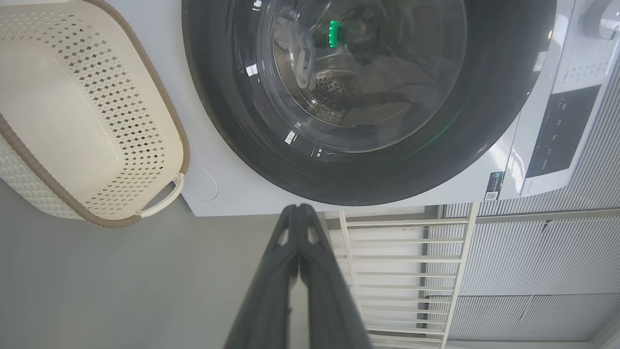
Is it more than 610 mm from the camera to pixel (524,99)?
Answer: no
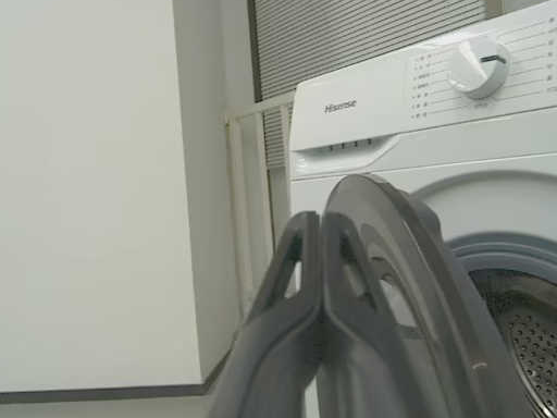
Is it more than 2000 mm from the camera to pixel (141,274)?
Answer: no
